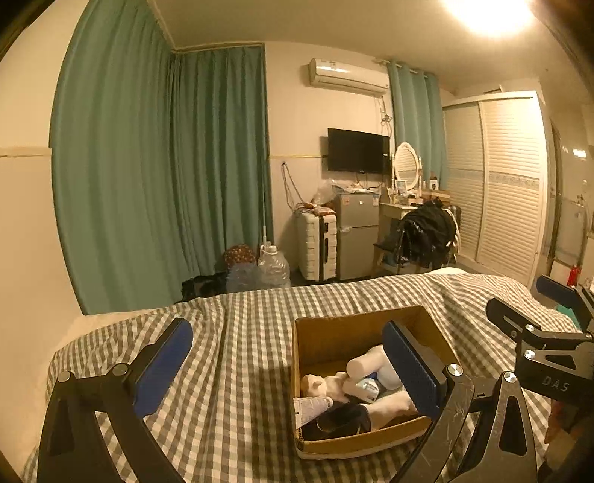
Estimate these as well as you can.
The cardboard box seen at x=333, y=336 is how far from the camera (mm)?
Somewhere near 338mm.
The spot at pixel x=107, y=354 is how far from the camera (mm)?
Somewhere near 233mm.
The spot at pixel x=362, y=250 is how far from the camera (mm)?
Somewhere near 2073mm.
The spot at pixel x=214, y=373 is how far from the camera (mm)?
Somewhere near 306mm.
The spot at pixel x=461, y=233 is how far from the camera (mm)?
Somewhere near 2345mm.
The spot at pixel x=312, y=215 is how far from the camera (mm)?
Somewhere near 1894mm.
